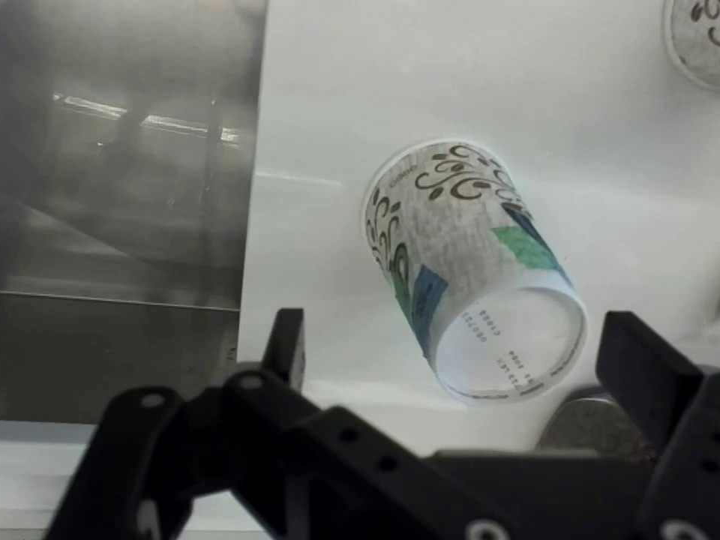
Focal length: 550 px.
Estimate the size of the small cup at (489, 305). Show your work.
Actual span ≈ 13.2 cm
Endpoints: (402, 154), (539, 393)
Apparent span = √((539 − 402)² + (393 − 154)²) = 275 px
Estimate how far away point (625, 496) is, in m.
0.086
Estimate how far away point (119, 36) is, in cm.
40.1
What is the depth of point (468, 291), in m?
0.200
